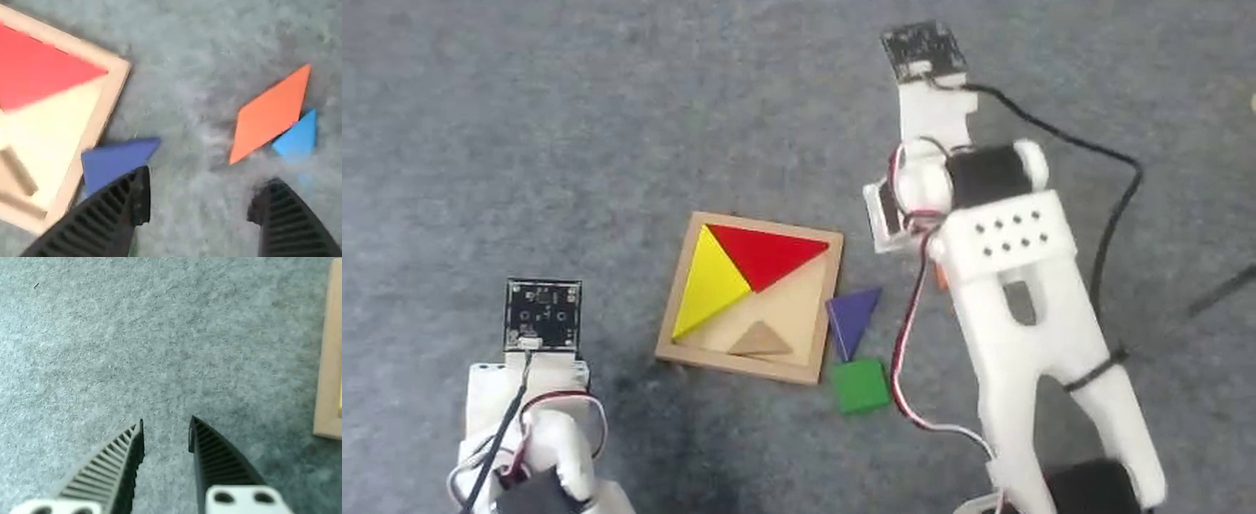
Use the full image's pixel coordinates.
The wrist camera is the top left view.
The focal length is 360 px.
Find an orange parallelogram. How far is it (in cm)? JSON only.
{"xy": [271, 113], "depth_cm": 21.9}
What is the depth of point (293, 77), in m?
0.219
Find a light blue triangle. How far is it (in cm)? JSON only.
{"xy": [297, 136], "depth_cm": 22.3}
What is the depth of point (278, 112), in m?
0.219
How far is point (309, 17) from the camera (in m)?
0.222
